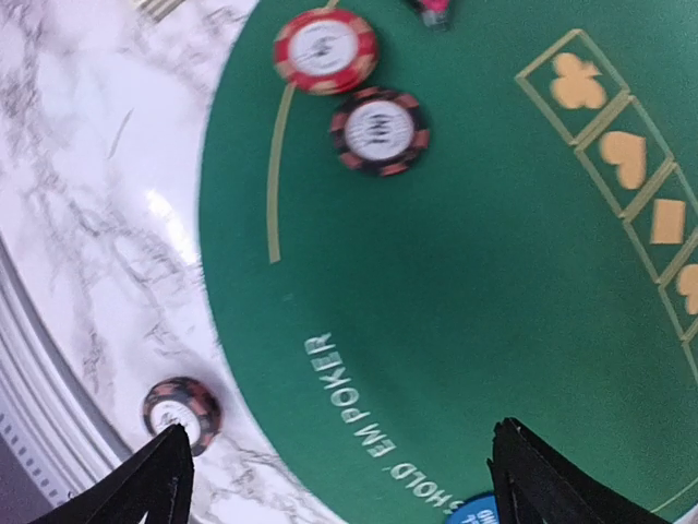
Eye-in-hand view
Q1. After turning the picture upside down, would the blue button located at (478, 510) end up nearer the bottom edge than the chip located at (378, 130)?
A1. No.

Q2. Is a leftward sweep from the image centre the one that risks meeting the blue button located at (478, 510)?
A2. No.

